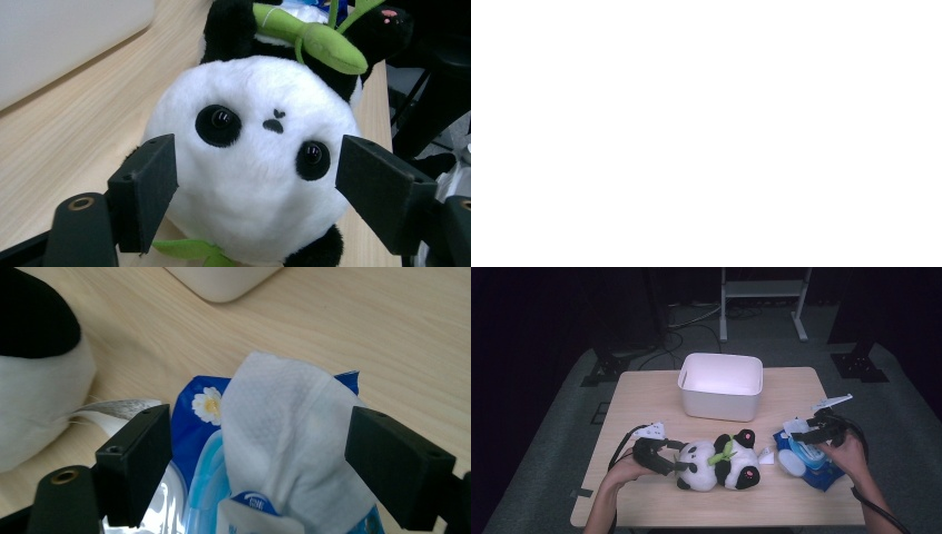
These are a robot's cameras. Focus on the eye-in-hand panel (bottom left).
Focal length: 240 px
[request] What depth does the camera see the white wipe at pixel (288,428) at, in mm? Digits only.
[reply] 115
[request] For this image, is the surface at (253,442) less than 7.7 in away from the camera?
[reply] yes
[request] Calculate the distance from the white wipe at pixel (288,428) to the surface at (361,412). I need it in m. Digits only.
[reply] 0.036
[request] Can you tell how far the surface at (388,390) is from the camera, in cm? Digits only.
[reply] 19.3
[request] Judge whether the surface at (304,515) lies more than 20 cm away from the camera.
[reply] no
